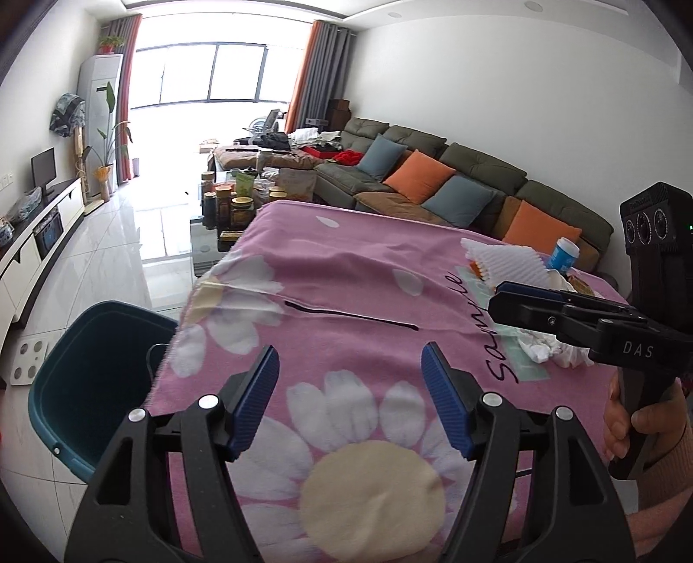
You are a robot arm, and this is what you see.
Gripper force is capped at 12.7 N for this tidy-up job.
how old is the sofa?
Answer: Can't tell the sofa's age from a photo.
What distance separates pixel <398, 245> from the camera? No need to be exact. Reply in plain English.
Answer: In this image, the depth of pixel <398, 245> is roughly 35 cm.
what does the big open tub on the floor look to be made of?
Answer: plastic
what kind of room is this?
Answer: a living room
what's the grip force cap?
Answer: 12.7 N
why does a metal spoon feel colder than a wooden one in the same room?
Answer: Metal conducts heat away from your hand faster than wood does.
